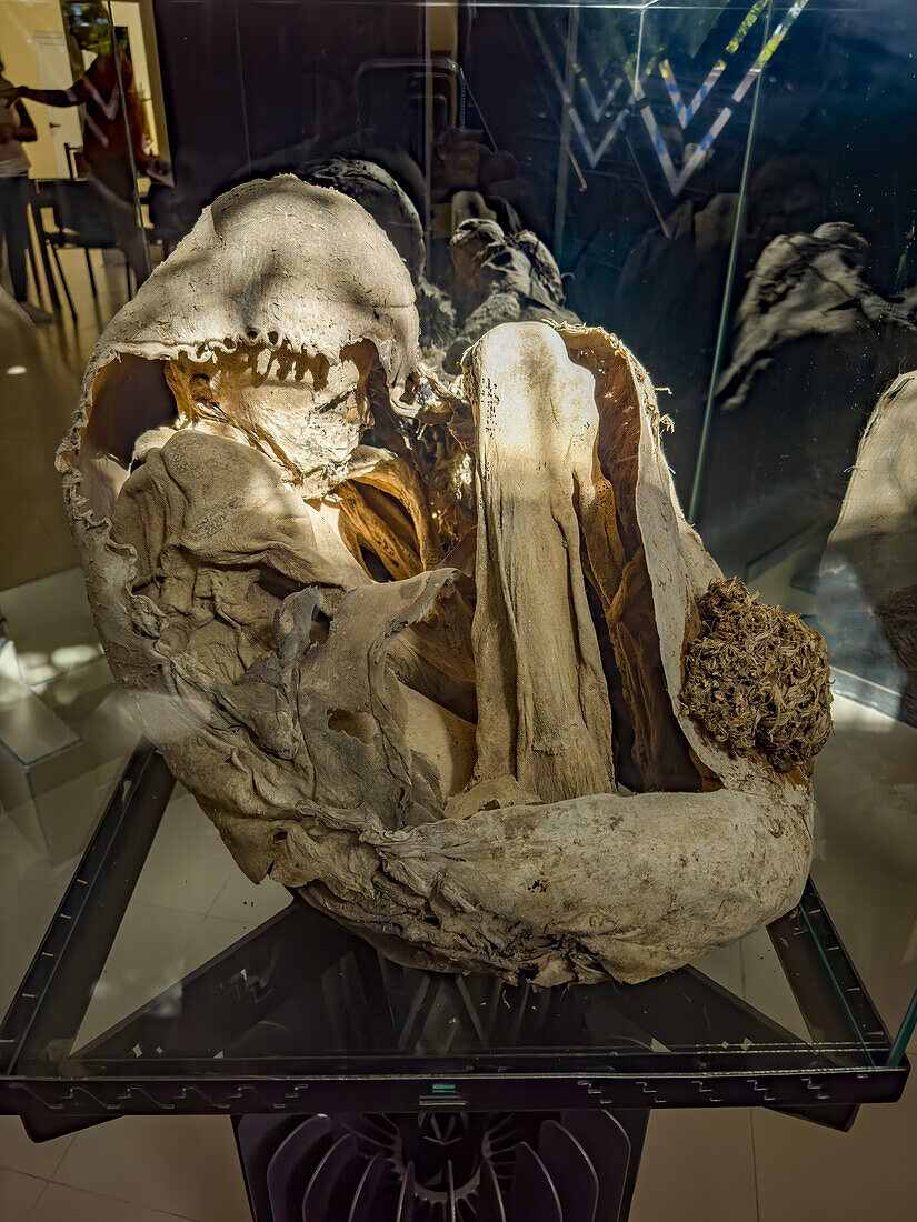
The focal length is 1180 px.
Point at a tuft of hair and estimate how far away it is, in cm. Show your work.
Pixel: (757, 679)
Opposite edges: (710, 583), (804, 761)
Size in pixels = sqrt((804 - 710)**2 + (761 - 583)**2) = 201 px
True size ~ 14.0 cm
Depth = focal length * true size / size in pixels = 1180 * 14.0 / 201 = 82.2 cm
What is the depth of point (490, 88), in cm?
104.5
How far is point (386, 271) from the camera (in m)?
0.984
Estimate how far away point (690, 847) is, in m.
0.754
